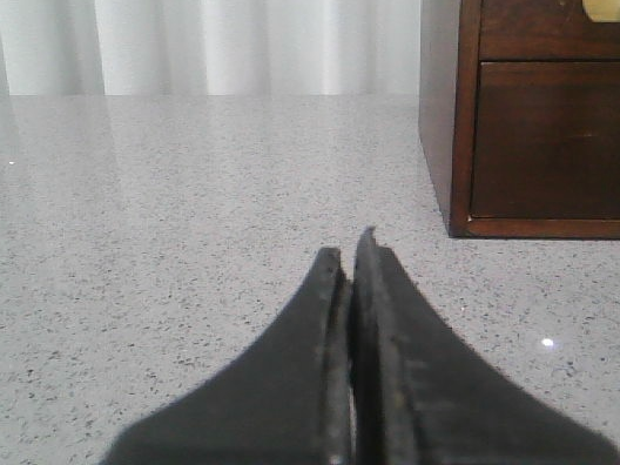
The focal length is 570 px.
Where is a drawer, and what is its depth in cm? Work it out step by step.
Position in the image: (613, 141)
Edge pixels: (601, 63), (601, 218)
Size in the image = 218 - 63 = 155 px
Physical size ≈ 9.8 cm
Depth = focal length * physical size / size in the image = 570 * 9.8 / 155 = 36.0 cm
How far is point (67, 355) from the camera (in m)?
0.268
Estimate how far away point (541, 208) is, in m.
0.364
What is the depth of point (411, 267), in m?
0.339
